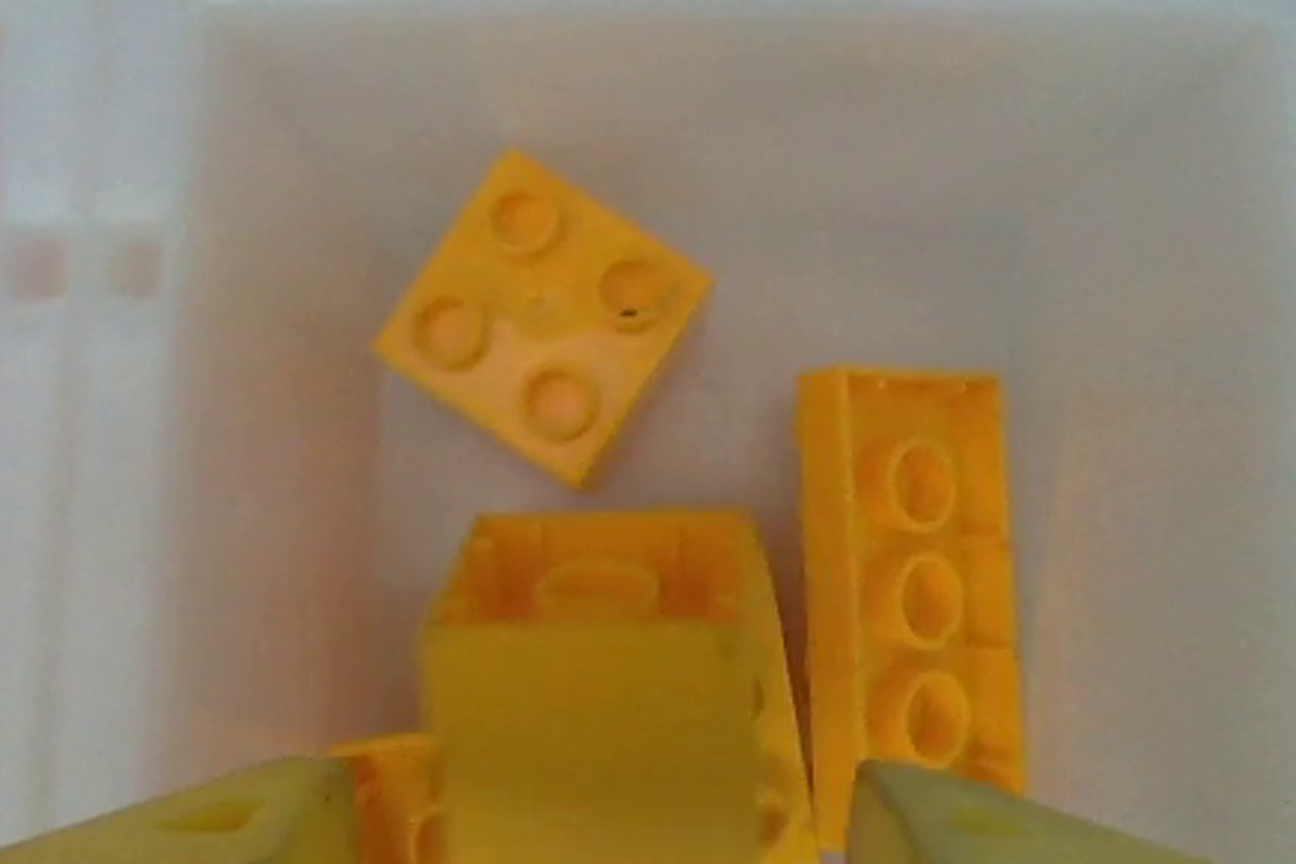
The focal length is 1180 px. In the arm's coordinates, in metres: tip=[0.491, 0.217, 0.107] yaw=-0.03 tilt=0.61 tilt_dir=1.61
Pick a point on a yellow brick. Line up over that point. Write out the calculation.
Yellow brick: at (606, 728)
Spot straight below the gripper: (615, 755)
Error right in the picture ≈ -0.001 m
Error up in the picture ≈ 0.003 m
Picture right, in the arm's axes = (cos(yaw), sin(yaw)) = (cos(-0.03), sin(-0.03)) = (1.000, -0.030)
Picture up, in the arm's axes = (-sin(yaw), cos(yaw)) = (0.030, 1.000)
Move = error right × picture right + error up × picture up = -0.001 × (1.000, -0.030) + 0.003 × (0.030, 1.000) = (-0.001, 0.003) m
New position = tip + move = (0.491, 0.217) + (-0.001, 0.003) = (0.490, 0.220) m
Length of the move = √((-0.001)² + 0.003²) = 0.003 m
Already lined up (within 0.02 m)? 0.003 < 0.02, so yes
